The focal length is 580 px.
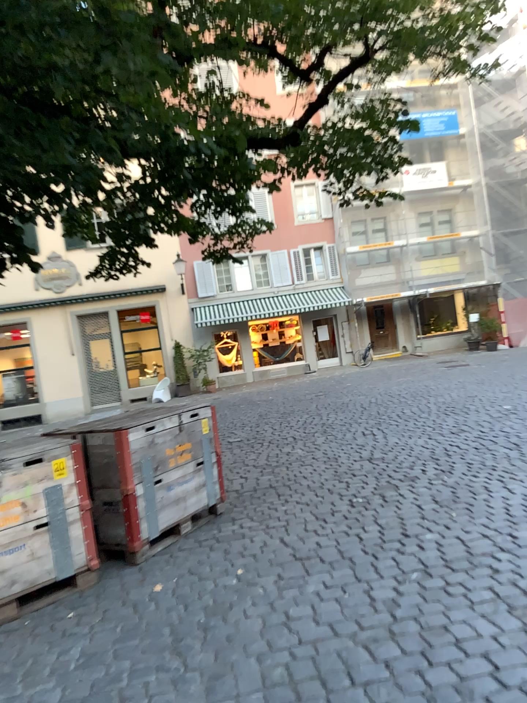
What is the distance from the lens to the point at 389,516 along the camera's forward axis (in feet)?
14.1

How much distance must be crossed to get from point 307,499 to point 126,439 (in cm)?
170

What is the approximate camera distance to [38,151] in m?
4.05

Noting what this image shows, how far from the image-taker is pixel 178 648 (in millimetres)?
2803

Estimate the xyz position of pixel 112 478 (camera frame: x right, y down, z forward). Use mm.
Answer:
(-1071, 958, 4141)

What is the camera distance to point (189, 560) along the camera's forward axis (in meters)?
3.95

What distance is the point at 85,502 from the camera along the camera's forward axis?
3818 millimetres

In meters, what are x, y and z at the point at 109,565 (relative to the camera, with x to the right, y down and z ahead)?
(-1.06, 1.55, 4.04)

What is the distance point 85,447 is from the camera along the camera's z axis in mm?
4180

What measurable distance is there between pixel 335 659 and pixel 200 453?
2601 mm

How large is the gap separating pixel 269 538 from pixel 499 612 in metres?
1.78

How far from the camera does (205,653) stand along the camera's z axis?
8.92 feet

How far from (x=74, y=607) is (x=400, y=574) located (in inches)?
76.1

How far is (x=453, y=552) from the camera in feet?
11.6

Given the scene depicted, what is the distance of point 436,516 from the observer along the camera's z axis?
13.7 ft

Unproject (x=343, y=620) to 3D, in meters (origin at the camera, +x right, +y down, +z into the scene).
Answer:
(0.40, 1.36, 2.86)
